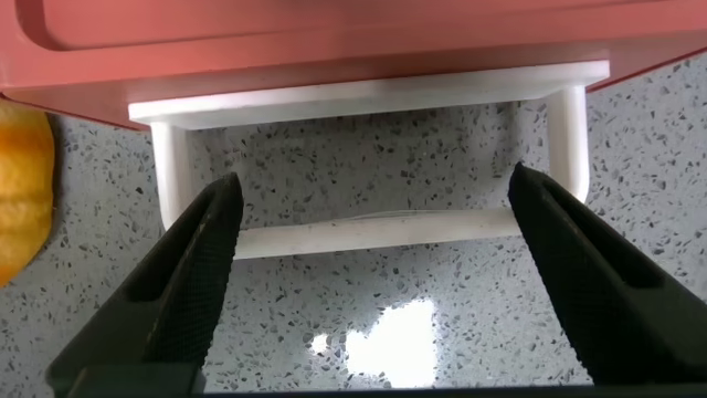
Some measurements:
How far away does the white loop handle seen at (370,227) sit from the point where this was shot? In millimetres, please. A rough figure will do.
123
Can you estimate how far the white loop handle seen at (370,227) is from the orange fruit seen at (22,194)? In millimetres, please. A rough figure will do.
142
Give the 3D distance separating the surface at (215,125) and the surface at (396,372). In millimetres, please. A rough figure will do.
136
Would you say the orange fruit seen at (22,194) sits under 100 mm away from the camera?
No.
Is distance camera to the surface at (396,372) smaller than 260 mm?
Yes.
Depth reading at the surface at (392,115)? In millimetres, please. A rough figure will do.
164
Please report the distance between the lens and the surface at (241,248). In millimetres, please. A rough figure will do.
123
